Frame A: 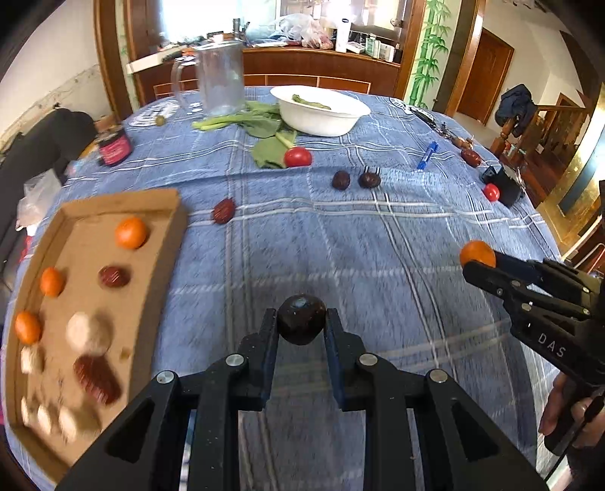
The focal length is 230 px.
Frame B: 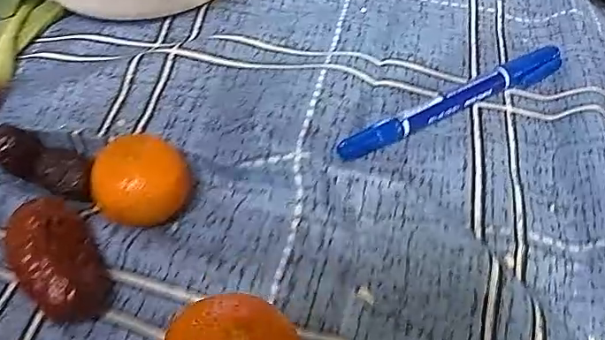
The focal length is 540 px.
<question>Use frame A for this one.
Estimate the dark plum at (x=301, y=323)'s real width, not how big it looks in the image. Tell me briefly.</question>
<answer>Best guess: 2.7 centimetres.</answer>
